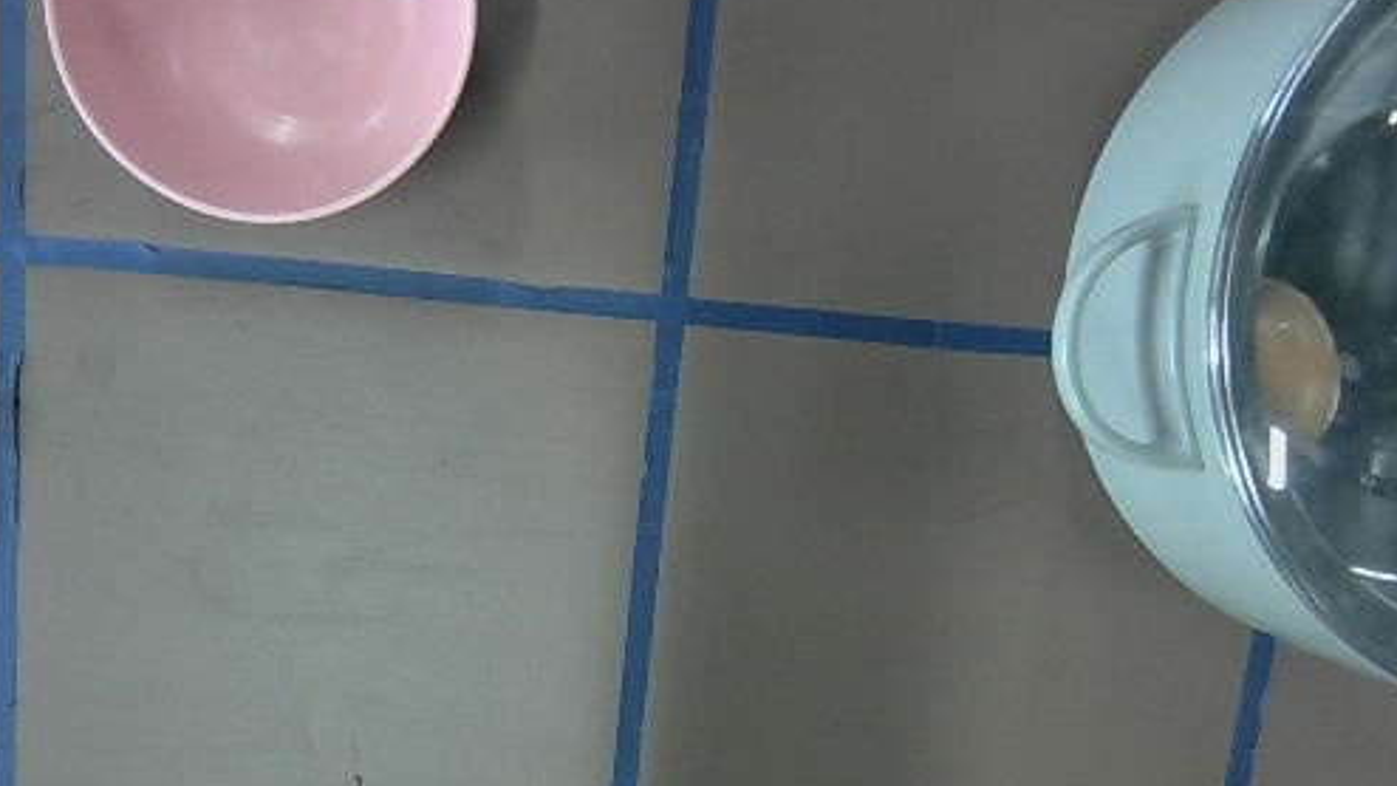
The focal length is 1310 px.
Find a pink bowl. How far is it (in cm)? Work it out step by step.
Pixel: (255, 1)
Edges: (49, 33), (473, 33)
Size in the image = 473 − 49 = 424 px
True size ≈ 13.2 cm
Distance from the camera = focal length × true size / size in the image = 1310 × 13.2 / 424 = 40.8 cm
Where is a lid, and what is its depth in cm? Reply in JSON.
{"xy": [1381, 238], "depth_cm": 44.1}
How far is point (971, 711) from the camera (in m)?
0.507
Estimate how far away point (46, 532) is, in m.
0.490
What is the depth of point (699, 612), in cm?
49.9
